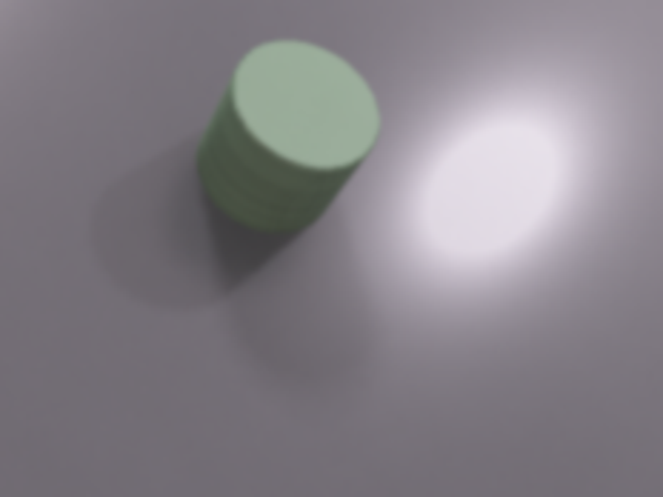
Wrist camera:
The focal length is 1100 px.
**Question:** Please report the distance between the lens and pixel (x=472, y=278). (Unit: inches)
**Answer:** It's 9.6 inches away.

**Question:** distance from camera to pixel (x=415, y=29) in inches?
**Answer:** Looks like 10.9 inches.

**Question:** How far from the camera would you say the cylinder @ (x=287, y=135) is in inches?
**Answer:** 8.3 inches, roughly.

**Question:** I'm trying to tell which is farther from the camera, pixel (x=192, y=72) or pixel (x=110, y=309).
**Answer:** Pixel (x=192, y=72) is the farther one.

